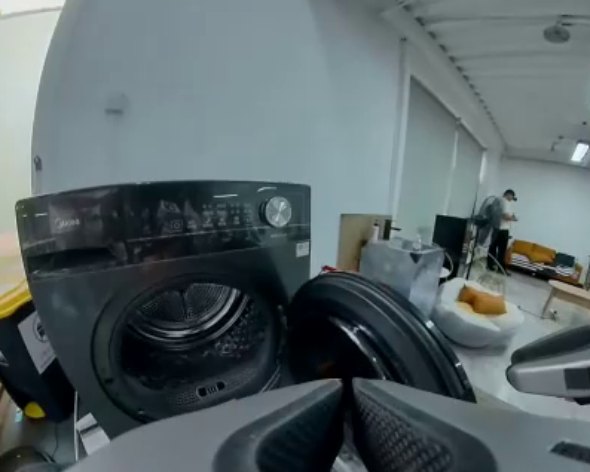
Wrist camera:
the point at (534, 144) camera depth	302.7 cm
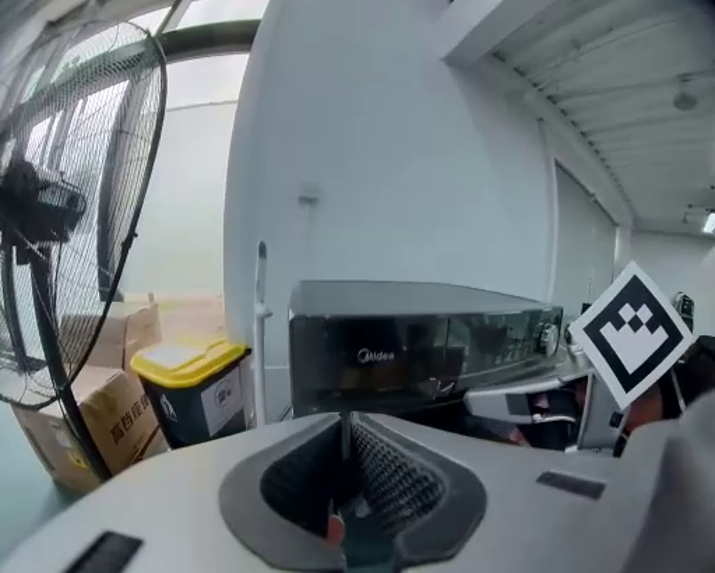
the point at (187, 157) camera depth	101.4 cm
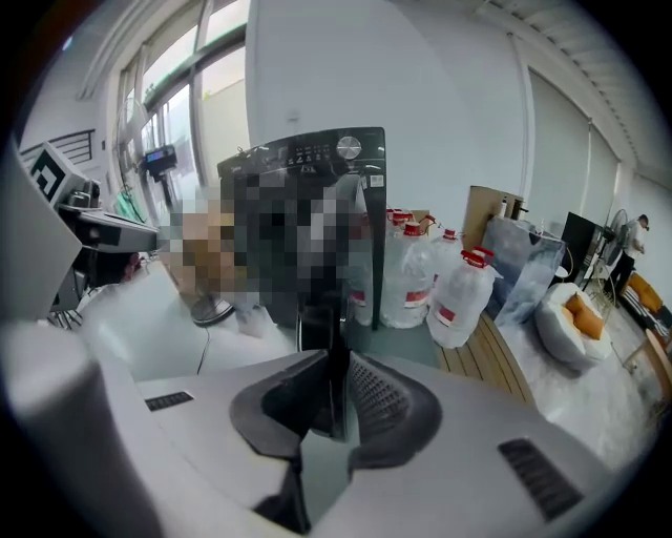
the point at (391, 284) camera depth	68.7 cm
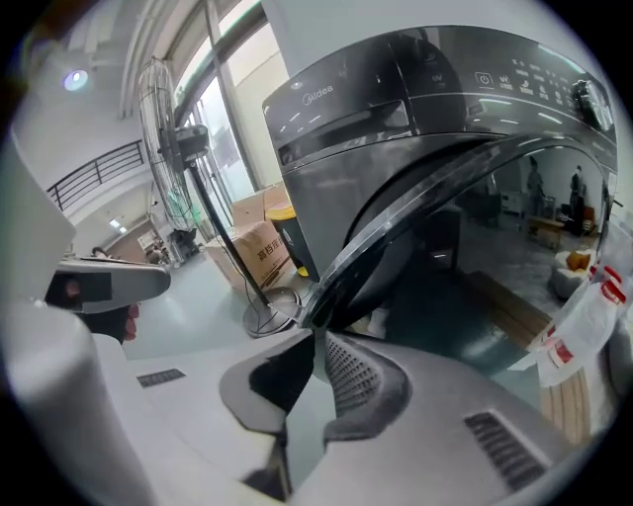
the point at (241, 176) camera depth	169.9 cm
